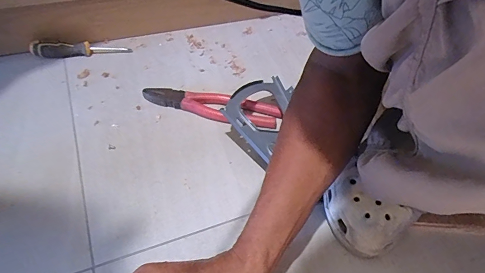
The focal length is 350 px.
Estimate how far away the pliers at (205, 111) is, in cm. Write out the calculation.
Opposite edges: (142, 91), (280, 118)
Physical size across the view ≈ 22.8 cm
Size in pixels = √((280 − 142)² + (118 − 91)²) = 141 px
Distance from the camera = focal length × physical size / size in pixels = 350 × 22.8 / 141 = 56.6 cm
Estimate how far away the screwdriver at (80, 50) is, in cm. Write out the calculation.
Opposite edges: (29, 49), (132, 50)
Physical size across the view ≈ 19.2 cm
Size in pixels = √((132 − 29)² + (50 − 49)²) = 103 px
Distance from the camera = focal length × physical size / size in pixels = 350 × 19.2 / 103 = 65.2 cm
